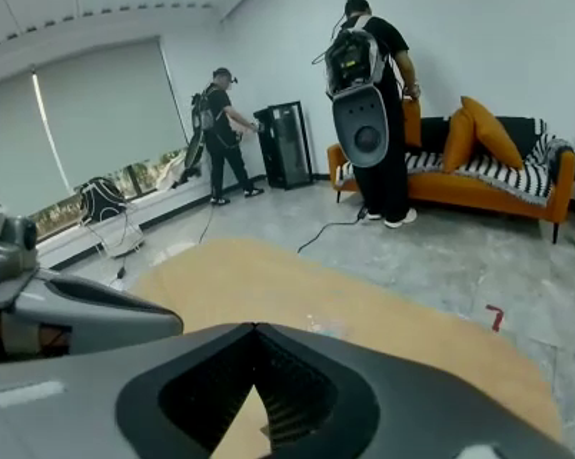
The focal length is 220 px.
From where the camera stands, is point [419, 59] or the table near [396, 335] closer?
the table near [396, 335]
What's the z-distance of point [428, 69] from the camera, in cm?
approximately 136.8 centimeters
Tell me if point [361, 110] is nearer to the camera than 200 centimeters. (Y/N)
Y
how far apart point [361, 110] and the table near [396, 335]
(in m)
approximately 1.184 meters
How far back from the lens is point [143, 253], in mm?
approximately 1841 millimeters
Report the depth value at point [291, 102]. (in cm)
approximately 246.9 centimeters
